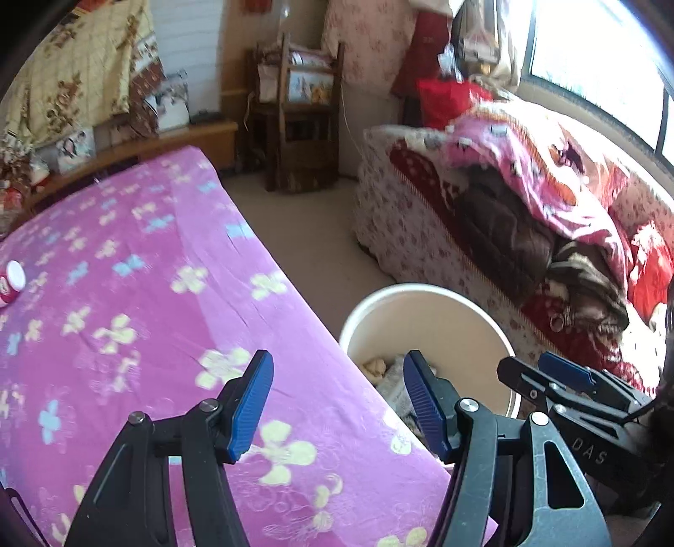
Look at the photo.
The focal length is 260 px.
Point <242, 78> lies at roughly 1.118 m from the camera.
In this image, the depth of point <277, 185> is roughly 1.326 m.
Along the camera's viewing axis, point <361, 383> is 0.180 m out.
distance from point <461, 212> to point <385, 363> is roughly 0.376 m
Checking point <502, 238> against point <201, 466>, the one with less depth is point <201, 466>.
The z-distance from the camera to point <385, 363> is 0.489 m.
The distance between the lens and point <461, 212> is 0.524 m.
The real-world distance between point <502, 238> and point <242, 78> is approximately 1.653 m.
